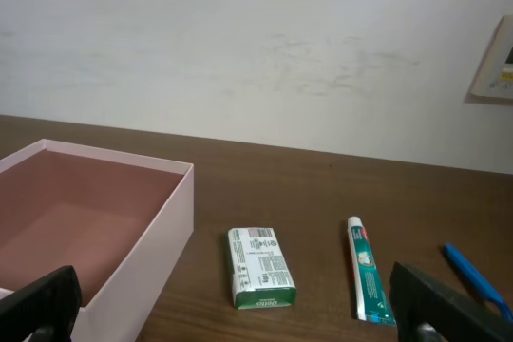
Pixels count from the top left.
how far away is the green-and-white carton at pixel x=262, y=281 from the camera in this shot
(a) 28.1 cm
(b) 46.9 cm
(a) 28.1 cm

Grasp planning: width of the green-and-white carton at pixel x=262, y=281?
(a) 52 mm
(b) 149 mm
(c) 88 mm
(a) 52 mm

